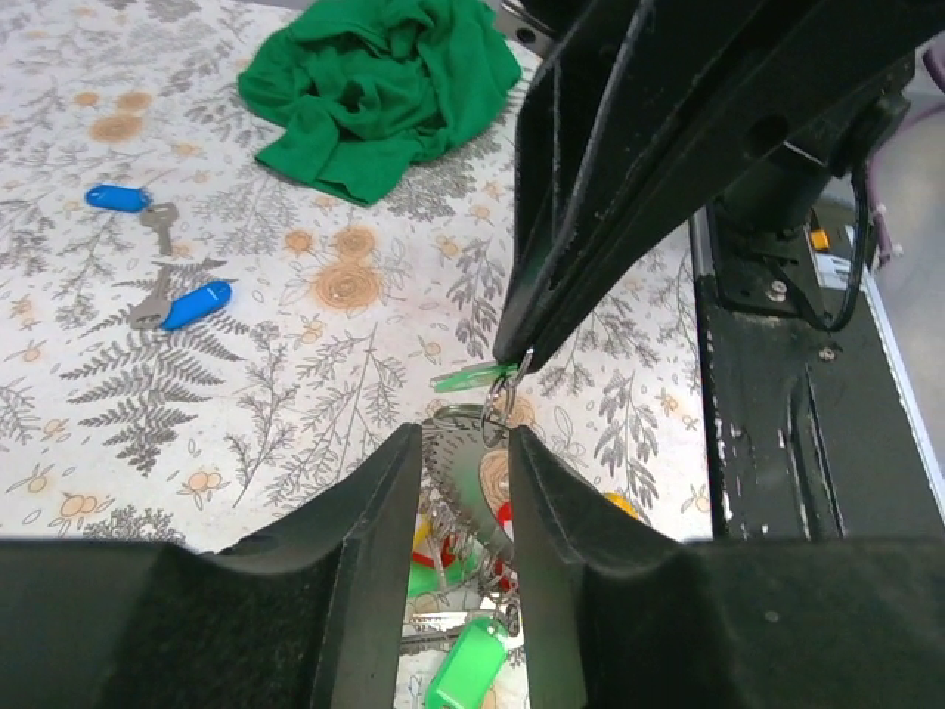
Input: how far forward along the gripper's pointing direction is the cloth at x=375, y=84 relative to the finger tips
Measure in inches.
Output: 14.6 inches
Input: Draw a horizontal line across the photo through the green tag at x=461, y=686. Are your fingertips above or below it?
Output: above
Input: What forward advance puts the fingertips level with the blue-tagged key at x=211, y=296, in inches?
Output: 7.2 inches
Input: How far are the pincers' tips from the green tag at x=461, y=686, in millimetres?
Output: 152 millimetres
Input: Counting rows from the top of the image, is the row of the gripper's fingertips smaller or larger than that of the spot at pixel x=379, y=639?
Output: smaller
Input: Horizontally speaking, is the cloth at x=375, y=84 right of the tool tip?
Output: nope
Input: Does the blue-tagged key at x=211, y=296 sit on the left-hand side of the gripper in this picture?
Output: yep
